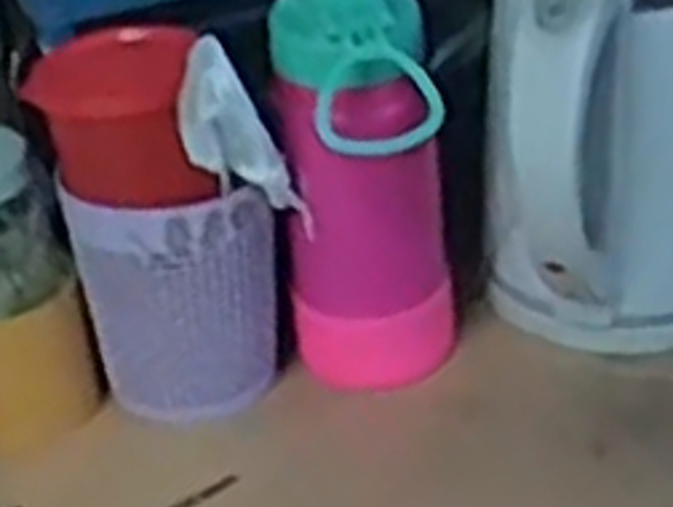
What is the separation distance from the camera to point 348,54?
0.687m

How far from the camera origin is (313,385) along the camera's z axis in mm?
786

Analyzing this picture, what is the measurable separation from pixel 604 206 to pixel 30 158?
0.261 meters

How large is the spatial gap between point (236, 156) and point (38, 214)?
9.9cm

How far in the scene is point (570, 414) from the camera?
0.747 m

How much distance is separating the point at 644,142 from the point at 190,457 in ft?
0.834

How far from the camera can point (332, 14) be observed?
2.294ft

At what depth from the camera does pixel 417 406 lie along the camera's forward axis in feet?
2.512

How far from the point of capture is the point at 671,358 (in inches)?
30.79

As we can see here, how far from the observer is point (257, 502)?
2.354 feet

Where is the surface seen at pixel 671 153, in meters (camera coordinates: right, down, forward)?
(0.157, -0.047, 0.751)

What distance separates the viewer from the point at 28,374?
0.756 m

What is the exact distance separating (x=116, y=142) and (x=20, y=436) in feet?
0.500

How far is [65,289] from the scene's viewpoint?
2.494ft

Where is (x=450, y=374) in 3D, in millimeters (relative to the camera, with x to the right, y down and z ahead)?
(55, 59, 786)

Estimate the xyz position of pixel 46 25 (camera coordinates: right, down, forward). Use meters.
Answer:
(-0.133, -0.105, 0.758)
